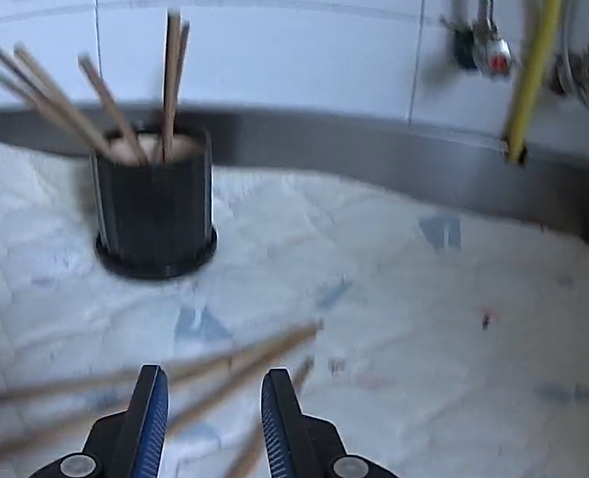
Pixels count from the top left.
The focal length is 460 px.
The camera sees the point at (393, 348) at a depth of 33.6 cm.
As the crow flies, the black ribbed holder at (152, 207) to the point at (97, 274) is 9.0 cm.
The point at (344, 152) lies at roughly 45.4 cm from the camera.
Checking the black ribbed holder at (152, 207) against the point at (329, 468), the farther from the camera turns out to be the black ribbed holder at (152, 207).
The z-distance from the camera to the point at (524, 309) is 38.1 cm.
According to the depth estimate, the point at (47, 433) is 23.1 cm from the camera.
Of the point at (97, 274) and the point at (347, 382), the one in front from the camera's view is the point at (347, 382).
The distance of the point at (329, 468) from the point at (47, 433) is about 23.4 cm.
